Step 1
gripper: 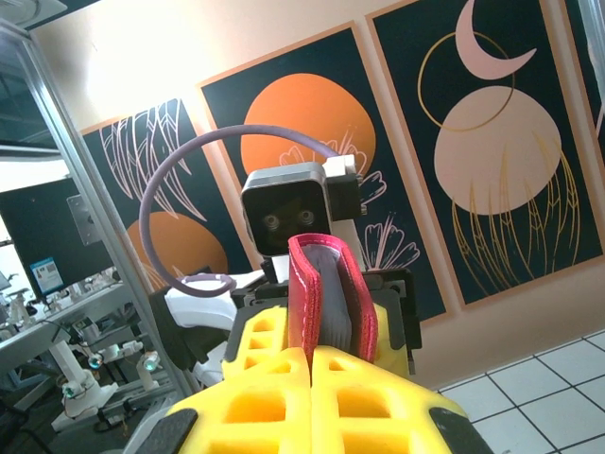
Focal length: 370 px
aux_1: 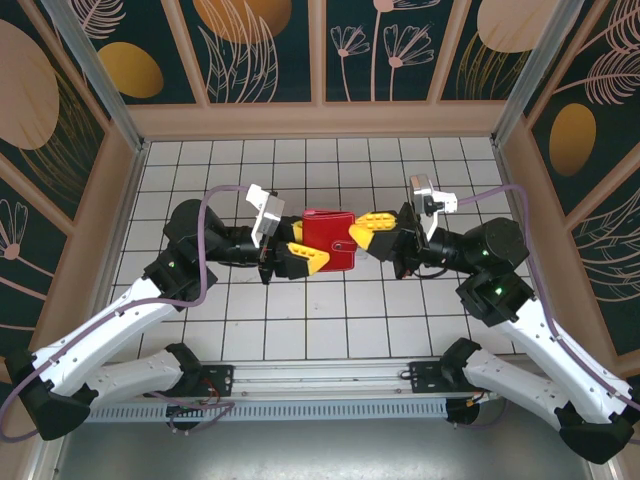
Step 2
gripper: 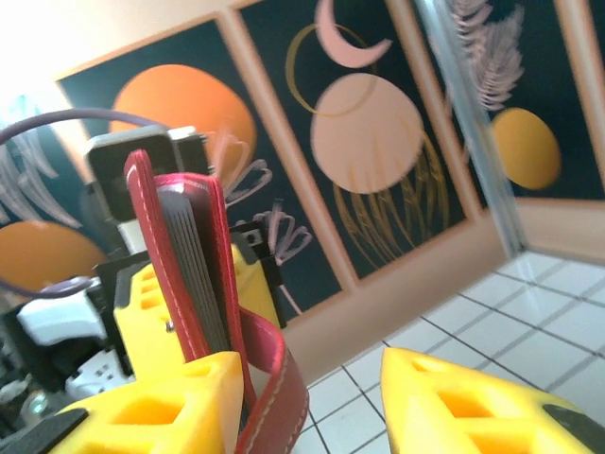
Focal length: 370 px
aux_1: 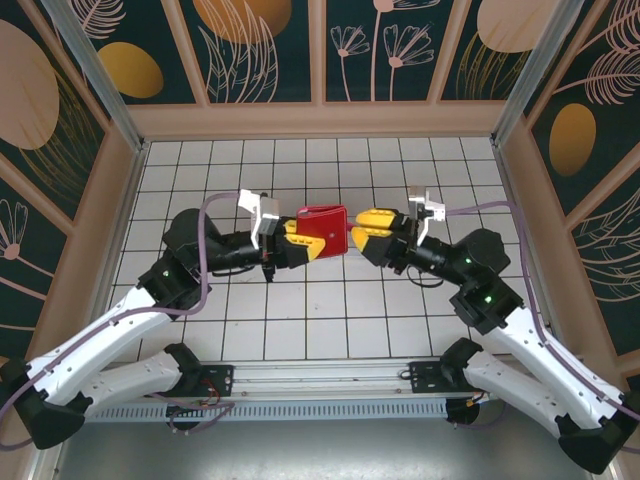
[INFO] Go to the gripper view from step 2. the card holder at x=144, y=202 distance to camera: 9.2 cm
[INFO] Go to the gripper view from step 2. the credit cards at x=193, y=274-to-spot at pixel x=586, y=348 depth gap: 44.3 cm
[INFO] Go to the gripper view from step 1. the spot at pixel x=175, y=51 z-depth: 69.3 cm
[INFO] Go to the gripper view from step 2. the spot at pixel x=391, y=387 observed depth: 8.2 cm
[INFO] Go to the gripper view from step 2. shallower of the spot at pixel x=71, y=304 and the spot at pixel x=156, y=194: the spot at pixel x=156, y=194
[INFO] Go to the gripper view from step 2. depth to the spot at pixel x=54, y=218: 67.3 cm
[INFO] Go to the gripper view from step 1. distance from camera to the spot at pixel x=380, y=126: 72.8 cm
